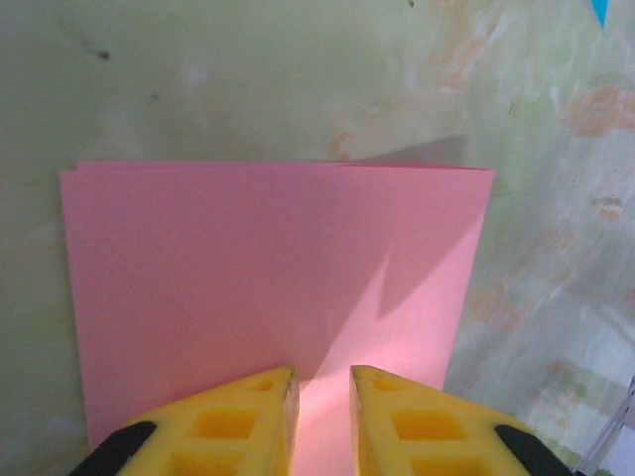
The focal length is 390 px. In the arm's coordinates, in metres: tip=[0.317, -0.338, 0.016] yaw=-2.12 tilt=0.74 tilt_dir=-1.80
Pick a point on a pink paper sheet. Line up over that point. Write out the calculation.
Pink paper sheet: at (216, 275)
Spot straight below the gripper: (322, 359)
Offset right in the image: about -0.026 m
Offset up in the image: about 0.030 m
Image right, in the arm's axes = (cos(yaw), sin(yaw)) = (cos(-2.12), sin(-2.12)) = (-0.522, -0.853)
Image up, in the arm's axes = (-sin(yaw), cos(yaw)) = (0.853, -0.522)
Move = offset right * image right + offset up * image up = -0.026 * (-0.522, -0.853) + 0.030 * (0.853, -0.522) = (0.039, 0.007) m
Goal = tip + move = (0.317, -0.338) + (0.039, 0.007) = (0.356, -0.331) m
Distance to move = sqrt(0.039^2 + 0.007^2) = 0.040 m
Lined up to begin with (within 0.02 m)? 0.040 >= 0.02, so no
